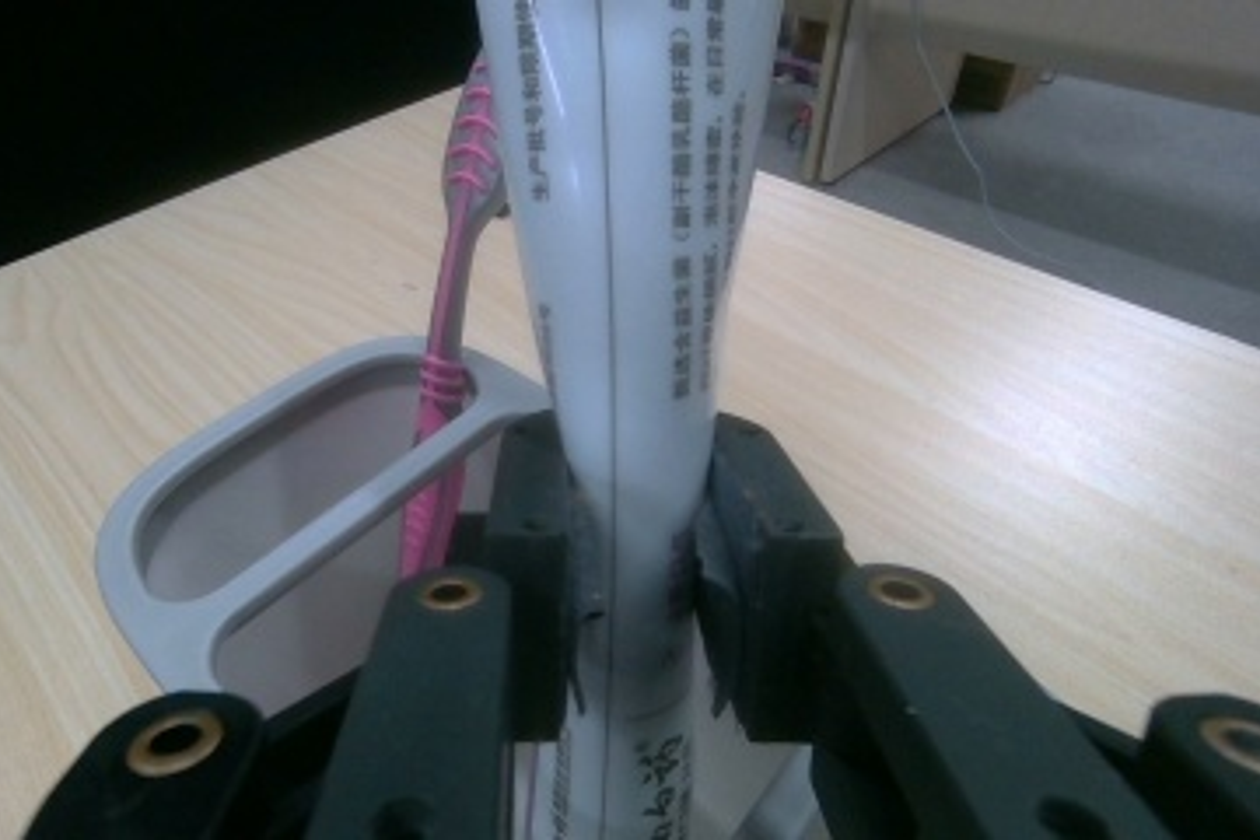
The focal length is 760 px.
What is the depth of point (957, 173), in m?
1.68
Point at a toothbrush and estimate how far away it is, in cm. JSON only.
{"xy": [442, 411], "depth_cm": 14.1}
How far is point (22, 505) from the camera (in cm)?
28.3
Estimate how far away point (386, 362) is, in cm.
15.5
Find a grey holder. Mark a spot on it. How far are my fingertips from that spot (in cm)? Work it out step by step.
Where the fingertips would meet: pixel (618, 464), depth ≈ 11.2 cm
Grey holder: pixel (264, 600), depth ≈ 11.8 cm
Ahead = object depth - fingertip depth = 11.8 - 11.2 = 0.6 cm
Right of the fingertips ≈ -5.4 cm
Down from the fingertips ≈ 2.1 cm
Straight-line distance = √(ahead² + right² + down²) = √(0.6² + (-5.4)² + 2.1²) = 5.8 cm
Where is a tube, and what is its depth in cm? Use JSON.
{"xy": [624, 229], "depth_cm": 7.0}
